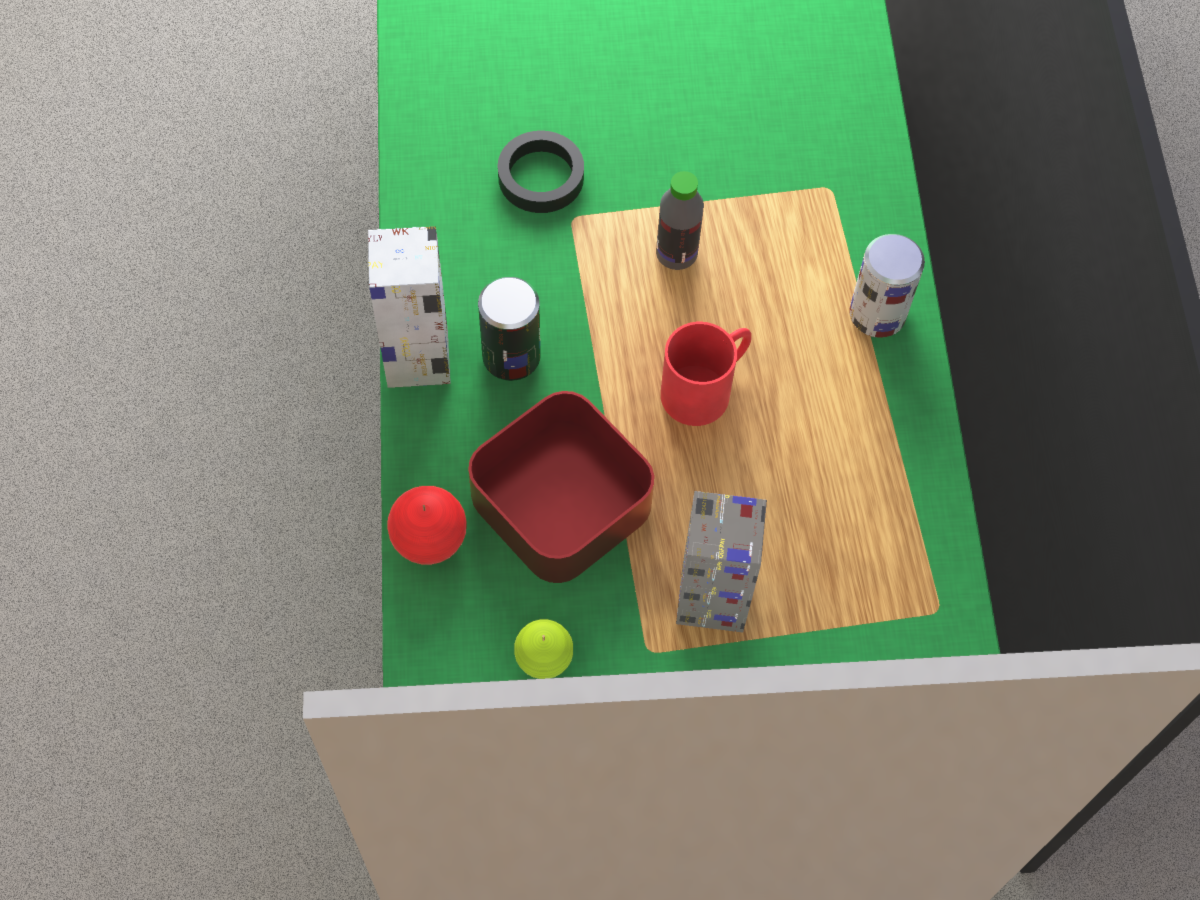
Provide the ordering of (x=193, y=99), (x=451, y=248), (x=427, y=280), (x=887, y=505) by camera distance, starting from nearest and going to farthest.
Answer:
(x=427, y=280), (x=887, y=505), (x=451, y=248), (x=193, y=99)

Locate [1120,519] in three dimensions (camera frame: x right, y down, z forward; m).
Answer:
(0.618, 0.083, 2.067)

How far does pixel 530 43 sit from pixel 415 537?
0.72m

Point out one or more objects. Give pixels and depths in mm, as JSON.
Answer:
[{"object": "mug", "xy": [700, 363], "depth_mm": 1969}, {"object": "bin", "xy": [561, 486], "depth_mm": 1904}]

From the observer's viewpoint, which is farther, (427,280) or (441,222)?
(441,222)

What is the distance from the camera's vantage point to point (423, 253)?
178.7 centimetres

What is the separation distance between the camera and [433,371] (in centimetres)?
193.3

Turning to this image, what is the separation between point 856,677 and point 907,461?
2.313 feet

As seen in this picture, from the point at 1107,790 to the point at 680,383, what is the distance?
2.610 feet

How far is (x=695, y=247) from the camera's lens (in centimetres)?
201.0

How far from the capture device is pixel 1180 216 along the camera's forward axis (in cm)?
310.0

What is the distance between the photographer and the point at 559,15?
86.75 inches

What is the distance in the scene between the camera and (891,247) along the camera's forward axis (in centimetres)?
191.1

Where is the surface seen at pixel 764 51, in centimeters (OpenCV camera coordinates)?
(20.6, -50.0, 218.4)

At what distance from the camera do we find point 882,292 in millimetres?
1913

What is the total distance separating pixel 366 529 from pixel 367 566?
0.06m

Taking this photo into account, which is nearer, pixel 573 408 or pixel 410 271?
pixel 410 271

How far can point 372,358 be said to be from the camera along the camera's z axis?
2937 millimetres
